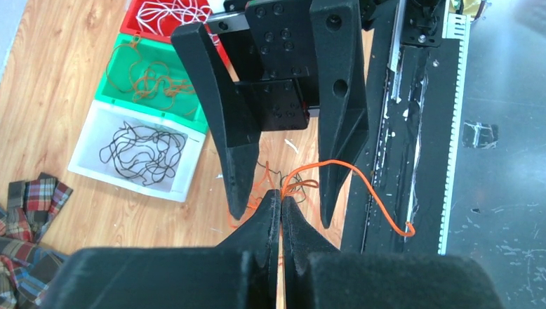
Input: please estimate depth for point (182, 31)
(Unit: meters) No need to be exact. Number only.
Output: 0.17
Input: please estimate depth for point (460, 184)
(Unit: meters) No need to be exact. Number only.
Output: 0.49
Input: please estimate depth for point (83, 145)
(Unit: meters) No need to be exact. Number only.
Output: 0.49
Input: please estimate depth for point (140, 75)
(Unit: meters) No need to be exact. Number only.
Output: 0.57
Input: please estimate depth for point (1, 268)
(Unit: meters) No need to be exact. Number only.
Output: 0.51
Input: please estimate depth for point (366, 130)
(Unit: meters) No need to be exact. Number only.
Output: 0.21
